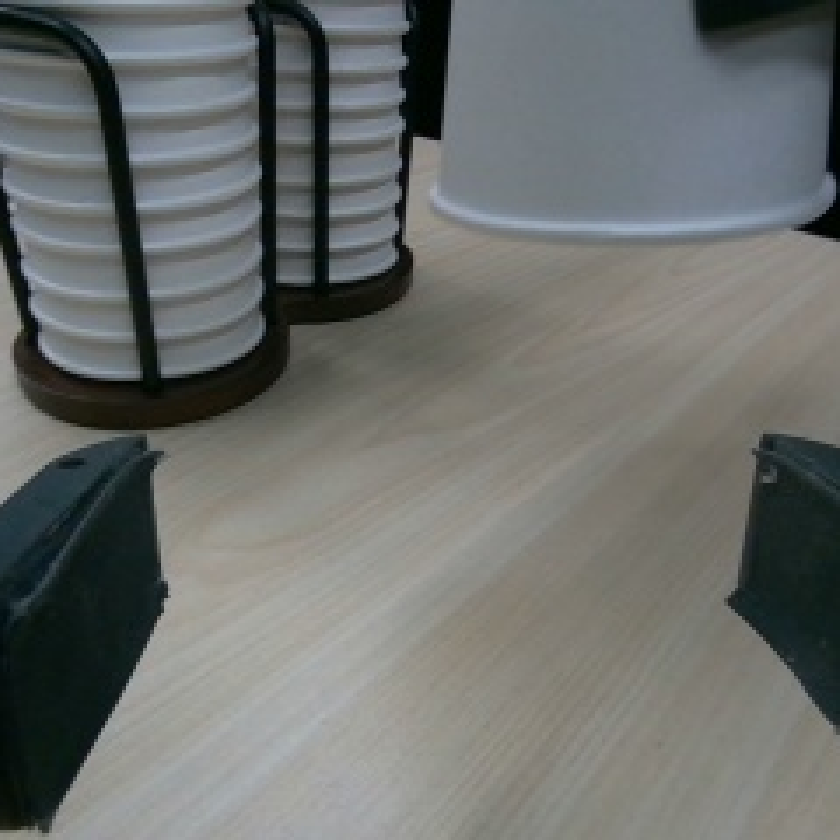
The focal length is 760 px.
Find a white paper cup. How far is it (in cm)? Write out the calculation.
Position in the image: (635, 131)
Opposite edges: (446, 120), (827, 120)
Apparent size = 827 - 446 = 381 px
Physical size ≈ 7.1 cm
Distance from the camera = focal length × physical size / apparent size = 760 × 7.1 / 381 = 14.2 cm
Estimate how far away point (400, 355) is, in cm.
32.1
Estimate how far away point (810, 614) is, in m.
0.086
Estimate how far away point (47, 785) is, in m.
0.071
